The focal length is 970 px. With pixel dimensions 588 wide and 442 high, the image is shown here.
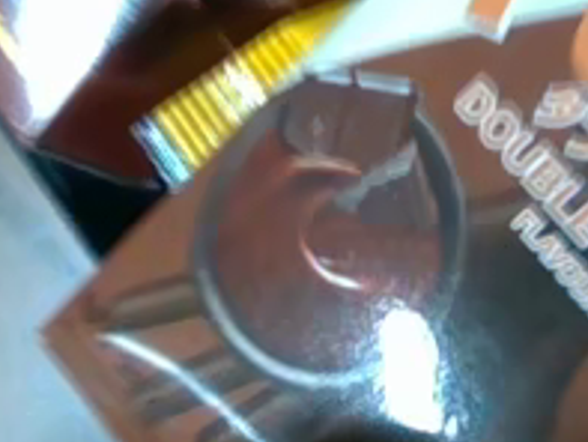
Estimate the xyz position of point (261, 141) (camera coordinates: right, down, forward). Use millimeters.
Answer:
(-4, -9, 111)

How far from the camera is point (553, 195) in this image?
9.4 centimetres

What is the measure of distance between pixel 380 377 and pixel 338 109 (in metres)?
0.029

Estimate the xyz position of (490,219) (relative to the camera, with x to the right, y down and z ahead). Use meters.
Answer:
(0.019, 0.000, 0.097)

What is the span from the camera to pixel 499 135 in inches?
3.77

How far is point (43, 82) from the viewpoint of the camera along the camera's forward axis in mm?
132

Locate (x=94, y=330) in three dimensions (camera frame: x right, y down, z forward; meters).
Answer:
(-0.026, 0.014, 0.125)

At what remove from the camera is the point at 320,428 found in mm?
109

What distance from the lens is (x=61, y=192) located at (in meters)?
0.145

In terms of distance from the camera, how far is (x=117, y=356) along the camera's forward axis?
0.404 feet

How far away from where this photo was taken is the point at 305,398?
110 millimetres

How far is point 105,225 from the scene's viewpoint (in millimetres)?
147

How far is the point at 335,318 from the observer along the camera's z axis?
10.8 cm

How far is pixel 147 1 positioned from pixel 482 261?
55mm
